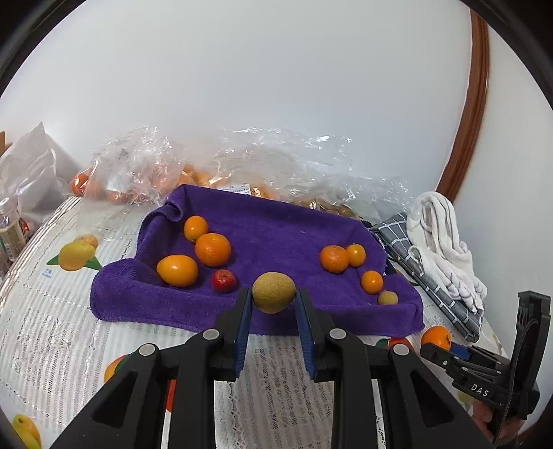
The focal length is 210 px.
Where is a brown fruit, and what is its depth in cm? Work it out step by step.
Position in the image: (273, 291)
Edges: (273, 271), (273, 314)
Size in pixels = 314 - 271 = 43 px
Physical size ≈ 2.5 cm
Distance = focal length × physical size / size in pixels = 210 × 2.5 / 43 = 12.2 cm
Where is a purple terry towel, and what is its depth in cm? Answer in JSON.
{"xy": [276, 238], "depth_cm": 31.4}
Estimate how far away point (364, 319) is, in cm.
20.0
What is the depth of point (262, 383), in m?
0.145
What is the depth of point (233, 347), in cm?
7.0
